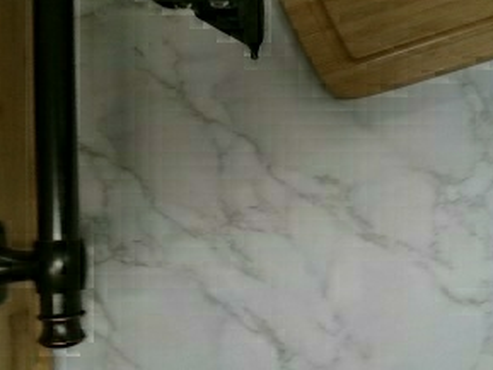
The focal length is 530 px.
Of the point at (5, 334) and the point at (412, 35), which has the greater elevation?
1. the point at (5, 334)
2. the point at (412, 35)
1.
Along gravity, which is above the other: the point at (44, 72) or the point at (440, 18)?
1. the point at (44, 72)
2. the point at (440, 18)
1.
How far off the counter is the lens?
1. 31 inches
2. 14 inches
2.
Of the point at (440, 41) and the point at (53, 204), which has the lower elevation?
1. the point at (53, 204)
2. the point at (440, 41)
2.
